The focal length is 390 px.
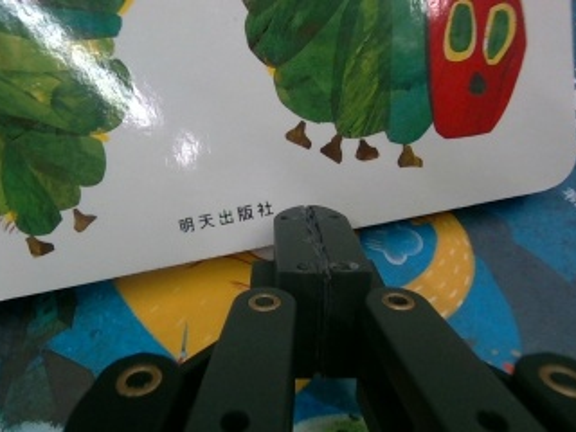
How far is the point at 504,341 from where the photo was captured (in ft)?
0.33

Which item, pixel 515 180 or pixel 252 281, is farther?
pixel 515 180

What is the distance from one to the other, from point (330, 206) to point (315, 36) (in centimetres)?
4.6

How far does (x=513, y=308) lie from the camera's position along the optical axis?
0.337 feet

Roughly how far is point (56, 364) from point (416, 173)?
0.11 m

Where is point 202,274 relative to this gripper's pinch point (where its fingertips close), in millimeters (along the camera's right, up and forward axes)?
(-30, -11, 2)

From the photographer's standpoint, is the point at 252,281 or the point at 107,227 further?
the point at 107,227

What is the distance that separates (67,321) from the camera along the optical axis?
4.38 inches

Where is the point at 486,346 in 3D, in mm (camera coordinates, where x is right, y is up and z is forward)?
(49, -33, 99)

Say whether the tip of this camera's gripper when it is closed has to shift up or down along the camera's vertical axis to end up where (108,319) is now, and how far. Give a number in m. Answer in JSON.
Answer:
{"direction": "down", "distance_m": 0.023}

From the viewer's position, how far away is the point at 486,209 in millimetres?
118

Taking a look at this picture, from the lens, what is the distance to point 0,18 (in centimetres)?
9.2

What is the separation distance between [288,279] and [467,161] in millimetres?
70

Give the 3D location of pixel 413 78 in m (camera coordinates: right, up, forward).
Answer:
(0.034, 0.037, 0.107)

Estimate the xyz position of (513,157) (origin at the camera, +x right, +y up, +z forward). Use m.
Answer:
(0.064, 0.017, 0.113)

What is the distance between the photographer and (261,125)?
0.09 meters

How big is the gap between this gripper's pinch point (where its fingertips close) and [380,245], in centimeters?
2.2

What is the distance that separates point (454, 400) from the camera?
0.157 feet

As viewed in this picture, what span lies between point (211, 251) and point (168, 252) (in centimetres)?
1.2

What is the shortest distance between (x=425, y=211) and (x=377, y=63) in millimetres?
43

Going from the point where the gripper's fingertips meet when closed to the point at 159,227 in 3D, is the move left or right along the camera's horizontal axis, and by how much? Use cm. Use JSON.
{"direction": "left", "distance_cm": 4.0}

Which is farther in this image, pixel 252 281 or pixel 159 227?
pixel 159 227

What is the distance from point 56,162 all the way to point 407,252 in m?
0.10

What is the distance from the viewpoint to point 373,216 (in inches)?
4.37

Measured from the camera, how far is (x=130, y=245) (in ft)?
0.34
